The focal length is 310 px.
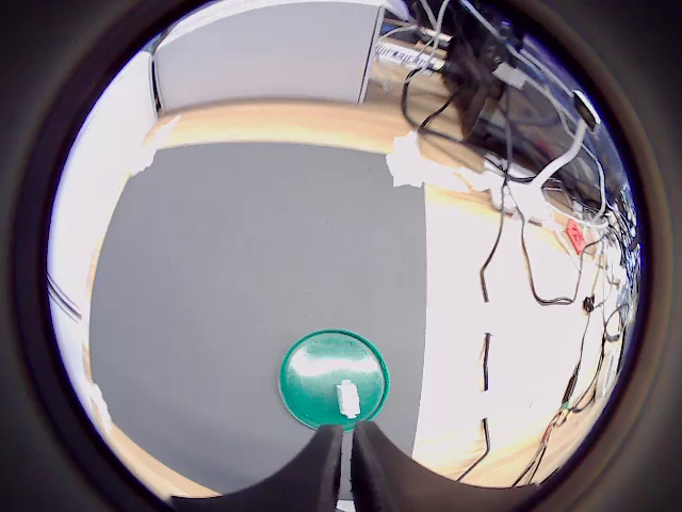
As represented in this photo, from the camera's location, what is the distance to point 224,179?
284 millimetres

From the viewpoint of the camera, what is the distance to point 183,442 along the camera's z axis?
175 millimetres

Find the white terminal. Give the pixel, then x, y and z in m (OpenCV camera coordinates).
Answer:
(345, 399), at (0.001, 0.103, 0.209)

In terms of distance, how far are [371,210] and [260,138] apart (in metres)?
0.16

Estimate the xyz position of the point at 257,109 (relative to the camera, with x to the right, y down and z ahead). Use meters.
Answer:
(-0.116, -0.208, 0.332)

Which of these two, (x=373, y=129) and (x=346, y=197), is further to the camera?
(x=373, y=129)

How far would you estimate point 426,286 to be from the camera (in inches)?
10.19

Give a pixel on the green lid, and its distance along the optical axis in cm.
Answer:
[313, 368], 22.1 cm

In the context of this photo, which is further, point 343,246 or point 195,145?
point 195,145

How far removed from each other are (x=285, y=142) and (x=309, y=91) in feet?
0.33

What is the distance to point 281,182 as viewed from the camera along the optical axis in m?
0.29

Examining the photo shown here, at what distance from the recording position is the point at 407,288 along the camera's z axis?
10.10 inches

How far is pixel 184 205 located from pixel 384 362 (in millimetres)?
247

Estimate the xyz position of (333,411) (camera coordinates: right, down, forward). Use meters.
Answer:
(-0.009, 0.114, 0.209)

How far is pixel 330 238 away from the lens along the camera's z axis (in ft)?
0.88

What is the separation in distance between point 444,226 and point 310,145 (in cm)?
16.7

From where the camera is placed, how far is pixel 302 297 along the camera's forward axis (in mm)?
245

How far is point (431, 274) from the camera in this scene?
0.26 m

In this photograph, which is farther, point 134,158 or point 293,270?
point 134,158
